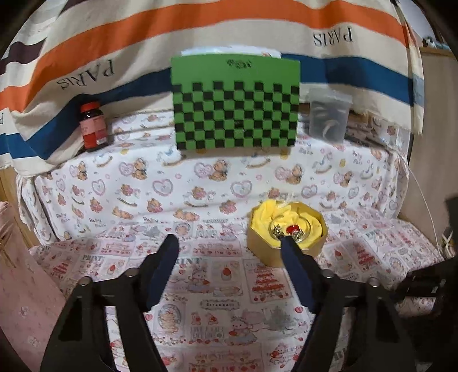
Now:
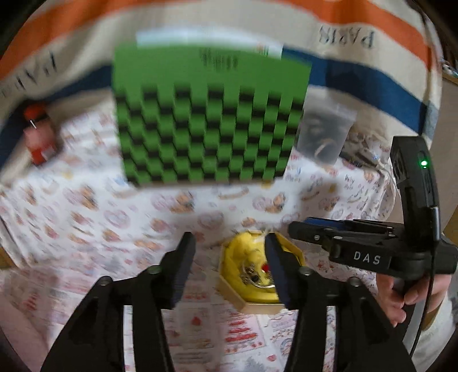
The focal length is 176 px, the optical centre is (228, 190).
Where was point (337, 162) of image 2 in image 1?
[344, 142]
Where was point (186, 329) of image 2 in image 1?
[216, 278]
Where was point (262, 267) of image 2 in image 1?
[287, 230]
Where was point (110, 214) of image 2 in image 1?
[157, 184]
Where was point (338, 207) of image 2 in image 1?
[353, 183]
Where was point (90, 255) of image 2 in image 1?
[131, 227]
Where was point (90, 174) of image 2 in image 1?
[144, 149]
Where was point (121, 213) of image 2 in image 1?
[167, 181]
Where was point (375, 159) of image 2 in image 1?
[384, 142]
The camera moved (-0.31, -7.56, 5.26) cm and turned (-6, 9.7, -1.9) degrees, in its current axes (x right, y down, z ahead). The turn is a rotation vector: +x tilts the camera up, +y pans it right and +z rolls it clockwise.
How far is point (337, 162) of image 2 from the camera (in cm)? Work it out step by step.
In image 1: (344, 142)
Lens distortion: too large to triangulate
Depth ~ 27.3 cm
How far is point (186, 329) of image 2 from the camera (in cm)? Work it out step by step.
In image 1: (216, 278)
Lens distortion: too large to triangulate
Depth ~ 15.7 cm
